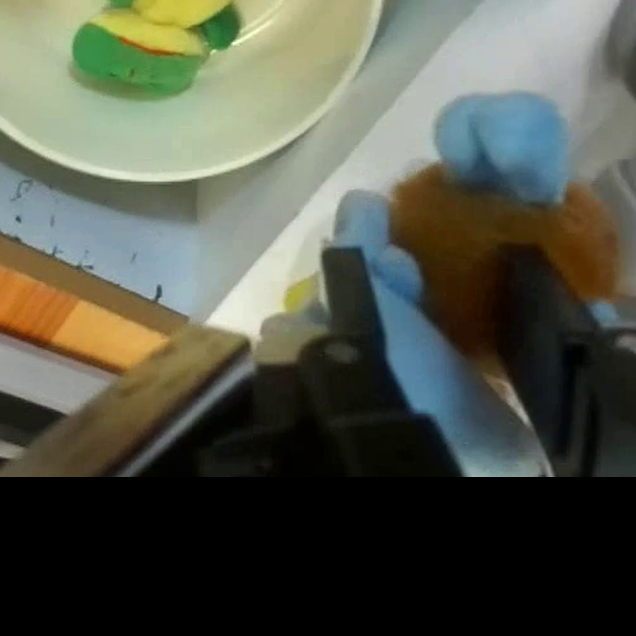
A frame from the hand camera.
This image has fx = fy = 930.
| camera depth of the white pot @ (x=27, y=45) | 11.3 inches |
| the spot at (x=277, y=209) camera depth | 10.5 inches |
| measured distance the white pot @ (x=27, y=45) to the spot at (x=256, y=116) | 2.9 inches |
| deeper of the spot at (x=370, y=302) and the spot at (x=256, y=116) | the spot at (x=256, y=116) |
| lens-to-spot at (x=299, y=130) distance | 10.7 inches |
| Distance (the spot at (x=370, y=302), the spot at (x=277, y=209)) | 5.2 inches |
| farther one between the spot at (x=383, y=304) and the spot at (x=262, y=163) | the spot at (x=262, y=163) |
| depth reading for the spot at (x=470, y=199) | 6.7 inches |
